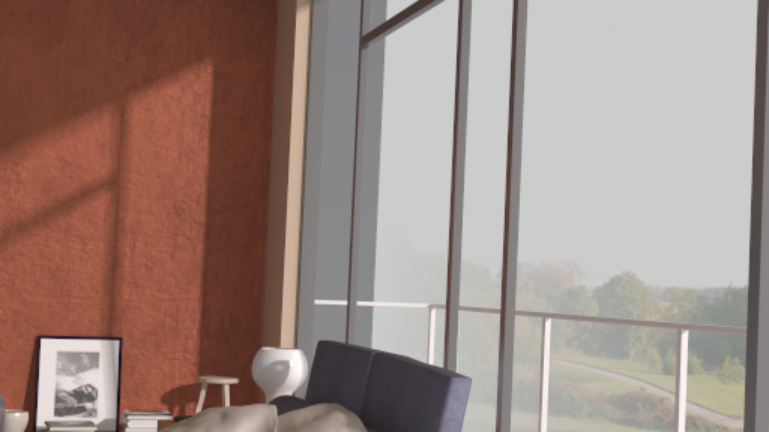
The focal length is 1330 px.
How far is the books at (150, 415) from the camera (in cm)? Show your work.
Endpoints: (121, 415), (173, 414)
Physical size ~ 28.6 cm
Size in pixels = sqrt((173 - 121)**2 + (415 - 414)**2) = 52 px
Distance from the camera = focal length * physical size / size in pixels = 1330 * 28.6 / 52 = 731.5 cm
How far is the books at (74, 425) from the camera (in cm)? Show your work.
Endpoints: (45, 425), (96, 425)
Physical size ~ 28.2 cm
Size in pixels = 96 - 45 = 51 px
Distance from the camera = focal length * physical size / size in pixels = 1330 * 28.2 / 51 = 735.4 cm
